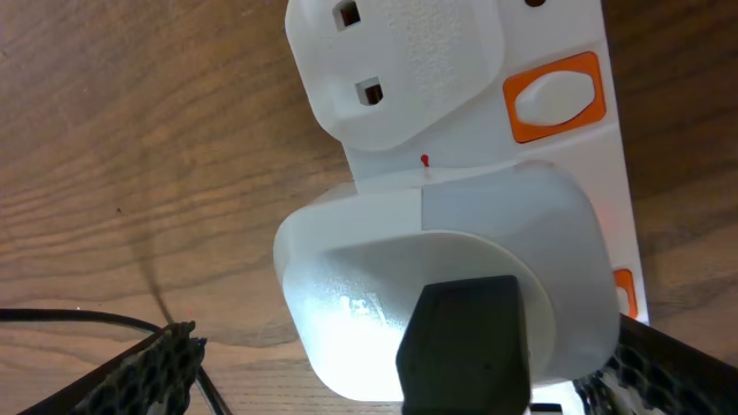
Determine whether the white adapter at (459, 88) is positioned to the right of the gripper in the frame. yes
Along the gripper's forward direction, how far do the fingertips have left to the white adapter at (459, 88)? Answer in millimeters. 16
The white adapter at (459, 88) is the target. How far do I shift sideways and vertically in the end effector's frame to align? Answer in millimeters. right: 21, then up: 60
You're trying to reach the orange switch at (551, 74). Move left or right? right
